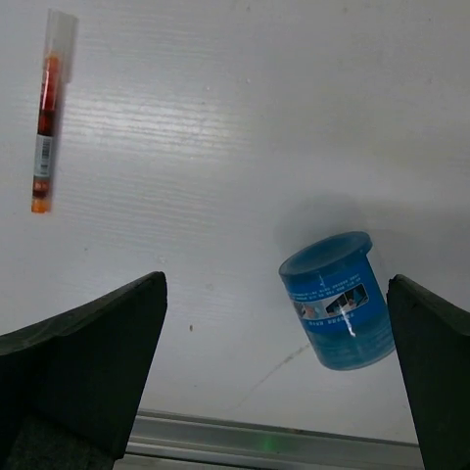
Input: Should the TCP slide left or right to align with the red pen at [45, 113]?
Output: Left
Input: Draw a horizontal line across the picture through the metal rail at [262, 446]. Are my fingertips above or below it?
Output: Above
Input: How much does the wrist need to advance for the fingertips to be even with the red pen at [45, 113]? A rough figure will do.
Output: About 15 cm
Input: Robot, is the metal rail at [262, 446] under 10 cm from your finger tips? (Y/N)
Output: N
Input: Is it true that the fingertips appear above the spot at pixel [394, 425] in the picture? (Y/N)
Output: Y
